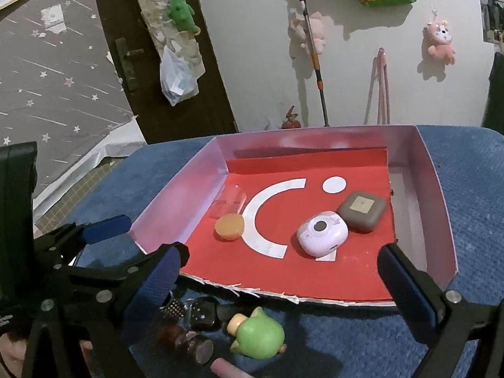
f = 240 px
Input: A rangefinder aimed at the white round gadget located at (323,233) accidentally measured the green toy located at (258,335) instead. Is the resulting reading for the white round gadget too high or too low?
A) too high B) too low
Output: B
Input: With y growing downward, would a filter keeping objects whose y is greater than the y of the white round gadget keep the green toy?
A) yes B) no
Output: A
